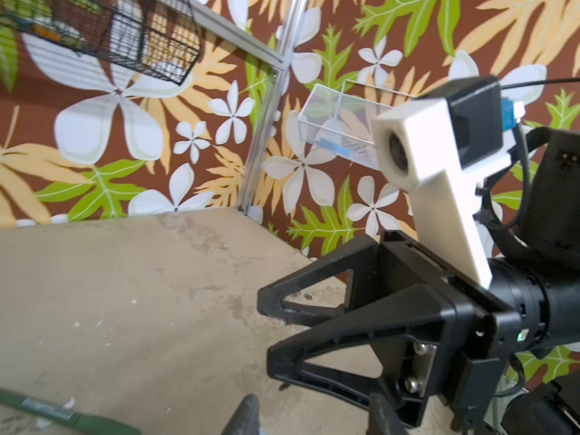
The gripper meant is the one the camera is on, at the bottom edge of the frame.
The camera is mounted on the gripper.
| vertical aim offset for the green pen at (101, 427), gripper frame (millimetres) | down 168 |
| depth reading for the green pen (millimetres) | 264 |
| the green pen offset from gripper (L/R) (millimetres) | left 194 |
